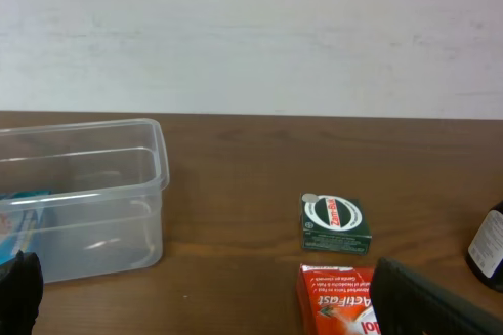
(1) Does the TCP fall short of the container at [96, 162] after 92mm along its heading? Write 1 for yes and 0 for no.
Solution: 1
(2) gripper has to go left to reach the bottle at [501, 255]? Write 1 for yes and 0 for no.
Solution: 0
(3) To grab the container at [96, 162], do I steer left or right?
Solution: left
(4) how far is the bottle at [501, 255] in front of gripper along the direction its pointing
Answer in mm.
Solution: 145
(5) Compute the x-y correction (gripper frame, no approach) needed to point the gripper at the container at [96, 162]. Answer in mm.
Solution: 109 to the left, 66 down
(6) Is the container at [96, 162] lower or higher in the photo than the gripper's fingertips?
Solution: higher
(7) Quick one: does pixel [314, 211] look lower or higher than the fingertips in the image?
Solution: higher
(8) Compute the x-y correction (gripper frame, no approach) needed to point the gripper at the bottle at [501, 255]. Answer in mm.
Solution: 243 to the right, 113 down
